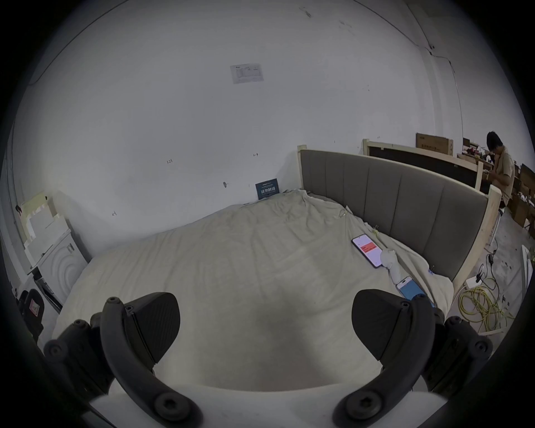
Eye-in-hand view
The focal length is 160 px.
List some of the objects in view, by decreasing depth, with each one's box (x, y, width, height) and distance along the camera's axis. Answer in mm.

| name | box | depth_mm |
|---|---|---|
| smartphone | [352, 234, 30, 34] | 507 |
| beige bed sheet | [53, 190, 400, 201] | 473 |

